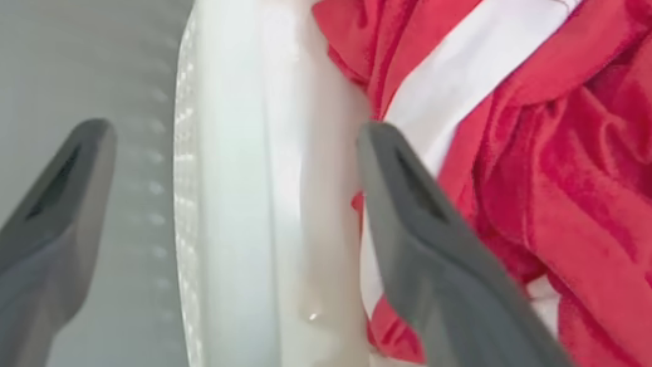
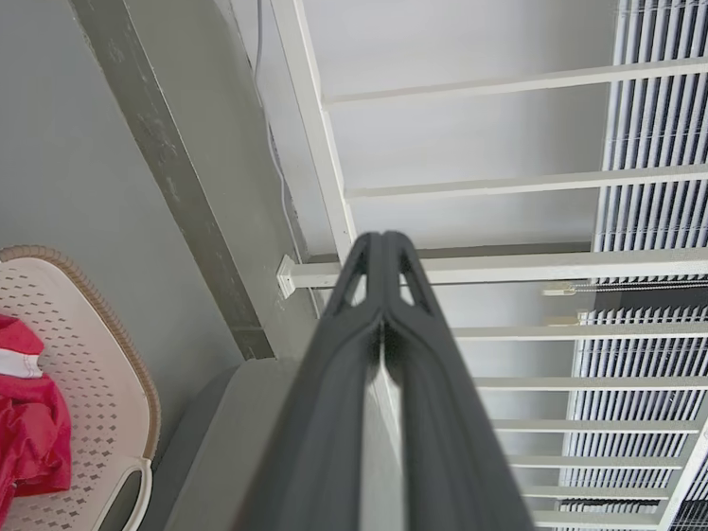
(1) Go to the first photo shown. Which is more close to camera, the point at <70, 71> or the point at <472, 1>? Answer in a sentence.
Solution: The closer one is the point at <472, 1>.
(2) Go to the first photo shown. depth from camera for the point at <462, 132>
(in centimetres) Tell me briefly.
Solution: Depth: 18.5 centimetres.
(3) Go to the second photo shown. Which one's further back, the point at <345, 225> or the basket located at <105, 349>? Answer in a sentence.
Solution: I'd go with the point at <345, 225>.
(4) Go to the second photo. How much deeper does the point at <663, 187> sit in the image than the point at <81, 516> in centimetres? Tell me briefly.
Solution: by 34.0 centimetres
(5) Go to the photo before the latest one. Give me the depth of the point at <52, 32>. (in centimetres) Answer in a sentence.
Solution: It's 23.4 centimetres away.
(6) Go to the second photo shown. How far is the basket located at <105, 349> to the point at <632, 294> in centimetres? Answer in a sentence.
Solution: My estimate is 101.2 centimetres.
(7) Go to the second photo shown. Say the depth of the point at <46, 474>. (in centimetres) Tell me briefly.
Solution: Somewhere near 47.3 centimetres.
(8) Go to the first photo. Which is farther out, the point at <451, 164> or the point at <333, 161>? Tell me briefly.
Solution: the point at <333, 161>
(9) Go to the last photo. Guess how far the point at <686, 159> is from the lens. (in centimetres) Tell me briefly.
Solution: 73.9 centimetres or so.
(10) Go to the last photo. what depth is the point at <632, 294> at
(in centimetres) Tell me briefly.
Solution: 100.4 centimetres.
